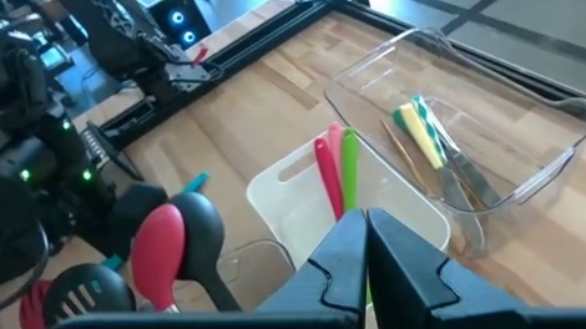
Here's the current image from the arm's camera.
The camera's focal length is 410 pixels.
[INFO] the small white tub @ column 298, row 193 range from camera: 19.3 inches
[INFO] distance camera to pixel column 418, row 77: 23.6 inches
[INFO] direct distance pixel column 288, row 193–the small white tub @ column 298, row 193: 0.5 inches
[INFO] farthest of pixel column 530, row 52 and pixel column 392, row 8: pixel column 392, row 8
